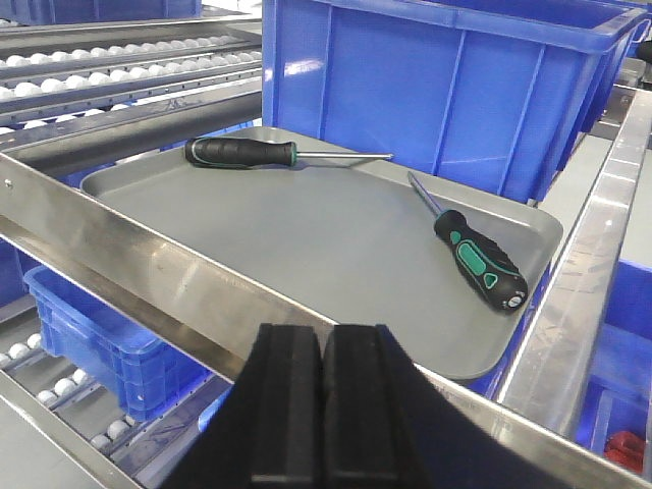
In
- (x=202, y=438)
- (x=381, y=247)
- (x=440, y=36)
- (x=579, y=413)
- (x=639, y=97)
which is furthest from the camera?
(x=639, y=97)

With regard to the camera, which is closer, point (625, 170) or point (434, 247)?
point (434, 247)

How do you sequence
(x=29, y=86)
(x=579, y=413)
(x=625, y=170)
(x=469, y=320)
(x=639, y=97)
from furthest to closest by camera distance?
1. (x=639, y=97)
2. (x=29, y=86)
3. (x=625, y=170)
4. (x=469, y=320)
5. (x=579, y=413)

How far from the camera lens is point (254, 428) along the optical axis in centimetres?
7.9

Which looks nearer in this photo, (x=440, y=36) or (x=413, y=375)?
(x=413, y=375)

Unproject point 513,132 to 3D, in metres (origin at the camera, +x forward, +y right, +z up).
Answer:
(0.438, 0.163, 0.083)

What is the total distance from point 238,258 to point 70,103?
19.67 inches

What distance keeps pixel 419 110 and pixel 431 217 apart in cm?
10.9

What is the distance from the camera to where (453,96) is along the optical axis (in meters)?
0.454

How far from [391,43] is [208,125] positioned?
0.884 feet

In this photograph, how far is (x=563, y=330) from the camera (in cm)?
29.7

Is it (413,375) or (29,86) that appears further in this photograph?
(29,86)

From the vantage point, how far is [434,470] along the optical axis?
0.223 feet

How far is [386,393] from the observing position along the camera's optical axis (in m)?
0.089

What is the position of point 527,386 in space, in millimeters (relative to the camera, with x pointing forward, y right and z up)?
(256, 102, -80)

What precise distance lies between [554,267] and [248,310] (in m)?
0.216

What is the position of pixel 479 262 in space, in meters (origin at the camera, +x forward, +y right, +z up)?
(0.338, 0.103, -0.023)

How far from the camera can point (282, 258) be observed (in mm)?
371

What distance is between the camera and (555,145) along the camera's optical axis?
1.430ft

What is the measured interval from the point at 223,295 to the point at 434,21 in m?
0.287

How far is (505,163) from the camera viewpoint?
451mm

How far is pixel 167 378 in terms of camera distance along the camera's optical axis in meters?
0.804

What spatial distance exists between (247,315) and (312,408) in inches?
9.07
